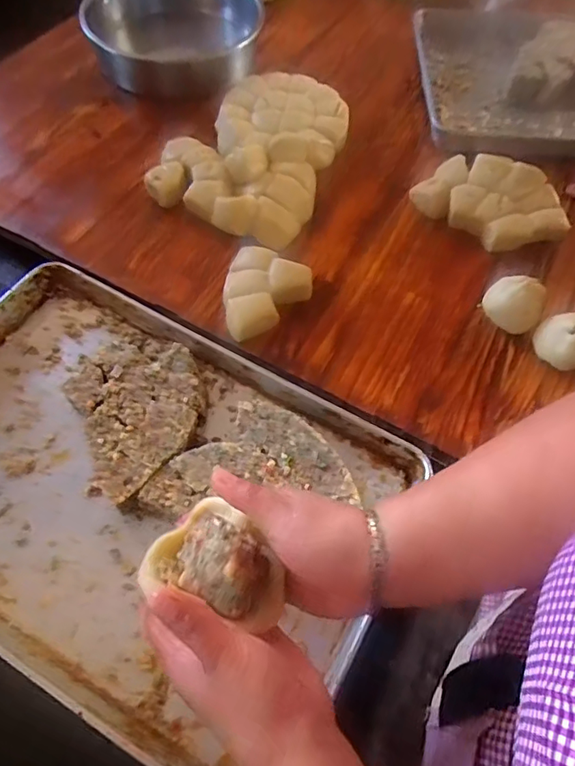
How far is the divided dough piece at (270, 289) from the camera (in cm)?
69.1
